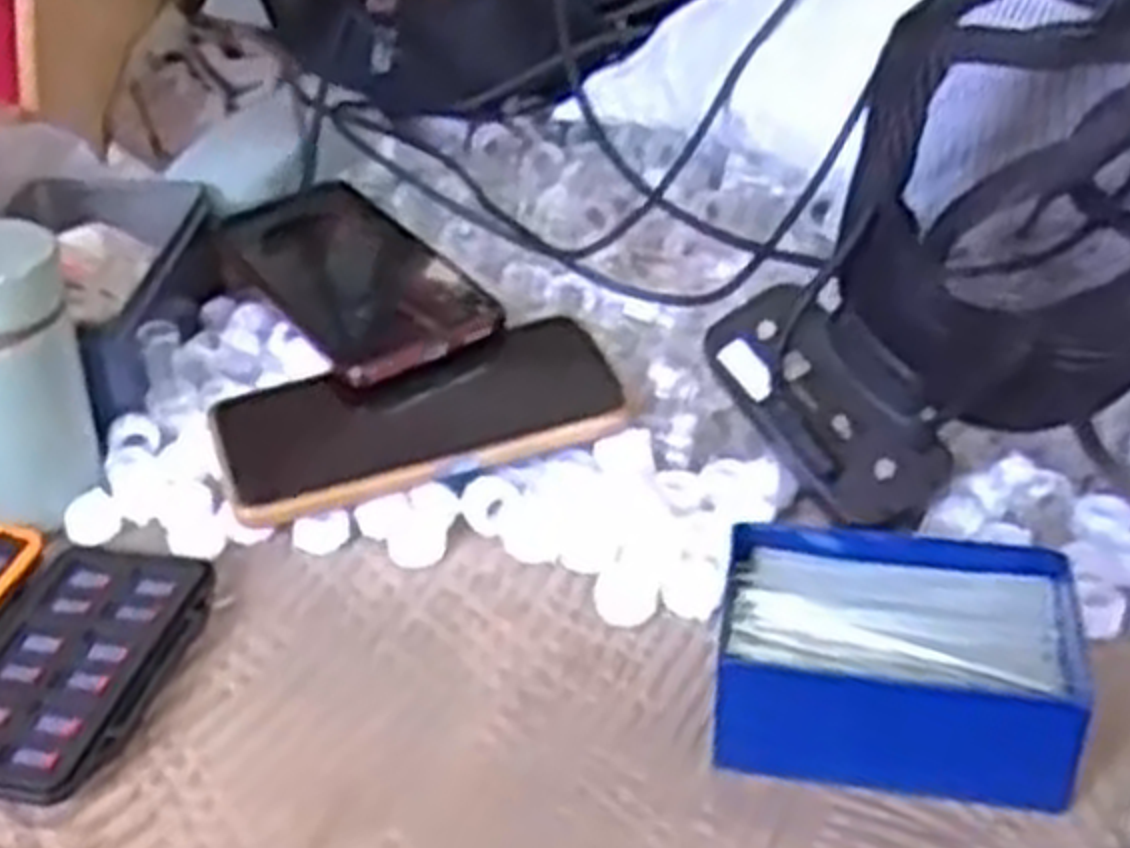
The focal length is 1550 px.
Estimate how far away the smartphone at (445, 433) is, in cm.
63.1
